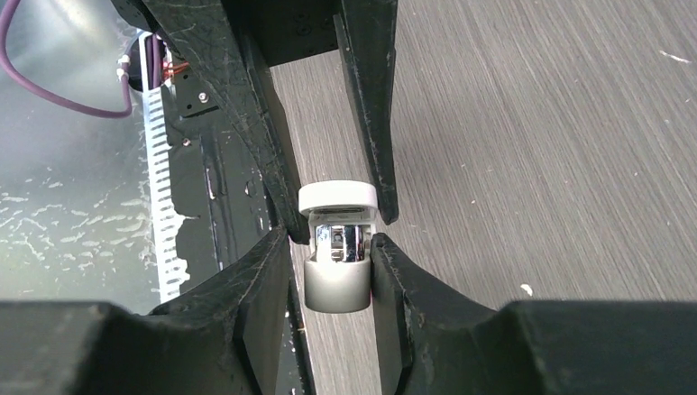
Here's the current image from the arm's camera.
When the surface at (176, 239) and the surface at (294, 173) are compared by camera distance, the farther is the surface at (176, 239).
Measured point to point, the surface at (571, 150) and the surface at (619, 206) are 5.9 centimetres apart.
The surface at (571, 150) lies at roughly 34.1 centimetres from the camera.
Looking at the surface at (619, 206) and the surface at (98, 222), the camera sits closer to the surface at (619, 206).
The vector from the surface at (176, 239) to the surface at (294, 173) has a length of 30.5 centimetres.
